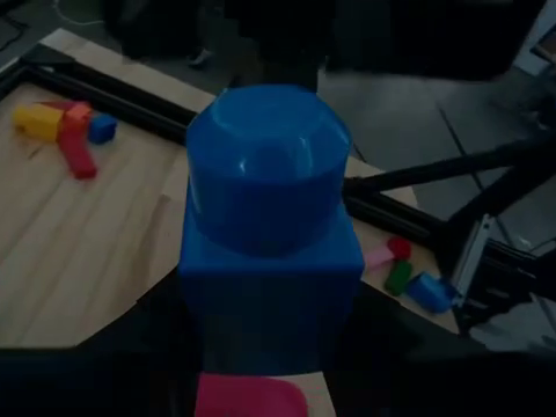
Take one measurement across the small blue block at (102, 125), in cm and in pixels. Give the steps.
Actual size ≈ 3.9 cm
Edge pixels: (100, 143), (104, 114)
Apparent size = sqrt((104 - 100)^2 + (143 - 114)^2) = 29 px
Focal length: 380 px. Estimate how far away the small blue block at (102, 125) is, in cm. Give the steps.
Depth = focal length * actual size / apparent size = 380 * 3.9 / 29 = 51.1 cm
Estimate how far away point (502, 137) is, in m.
3.959
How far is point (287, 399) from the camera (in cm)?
32.0
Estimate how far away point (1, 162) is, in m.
0.439
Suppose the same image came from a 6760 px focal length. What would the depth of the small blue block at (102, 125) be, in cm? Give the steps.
Depth = focal length * actual size / apparent size = 6760 * 3.9 / 29 = 909.1 cm
